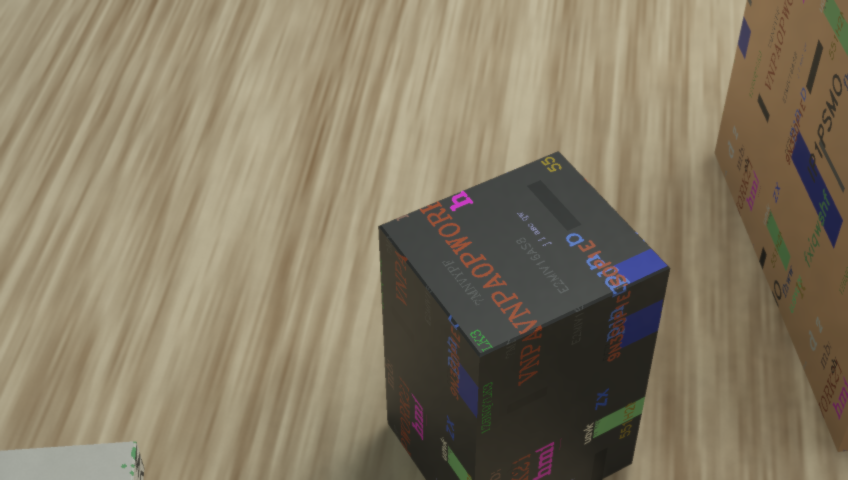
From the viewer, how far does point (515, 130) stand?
66.0 centimetres

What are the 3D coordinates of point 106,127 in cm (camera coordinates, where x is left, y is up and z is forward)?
(16.1, 5.7, 66.3)

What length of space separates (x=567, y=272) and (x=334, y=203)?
0.213m

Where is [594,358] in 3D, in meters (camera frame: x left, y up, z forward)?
(-0.059, -0.041, 0.450)

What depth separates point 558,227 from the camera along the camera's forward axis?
0.449 m

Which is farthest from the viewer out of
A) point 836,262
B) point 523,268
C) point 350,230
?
point 350,230

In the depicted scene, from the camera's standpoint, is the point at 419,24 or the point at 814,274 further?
the point at 419,24

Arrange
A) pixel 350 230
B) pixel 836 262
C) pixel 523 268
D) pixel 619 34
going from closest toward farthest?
1. pixel 523 268
2. pixel 836 262
3. pixel 350 230
4. pixel 619 34

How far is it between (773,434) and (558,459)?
0.339ft

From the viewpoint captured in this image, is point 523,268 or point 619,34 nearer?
point 523,268

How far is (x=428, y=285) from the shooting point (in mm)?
431

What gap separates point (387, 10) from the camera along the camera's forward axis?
2.390 ft

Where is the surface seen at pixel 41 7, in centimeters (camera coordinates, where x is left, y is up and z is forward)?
(21.5, 13.0, 73.3)

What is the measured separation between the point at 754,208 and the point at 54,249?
32.3cm

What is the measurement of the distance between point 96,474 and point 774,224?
0.304 metres

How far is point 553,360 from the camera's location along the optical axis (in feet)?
1.433

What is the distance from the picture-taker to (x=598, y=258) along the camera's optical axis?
0.439 m

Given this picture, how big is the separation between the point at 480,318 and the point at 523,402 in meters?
0.041

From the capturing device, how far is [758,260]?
0.598 m

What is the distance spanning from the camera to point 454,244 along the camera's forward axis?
44.4 centimetres

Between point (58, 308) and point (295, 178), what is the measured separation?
129 mm

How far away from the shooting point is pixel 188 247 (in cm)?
60.6
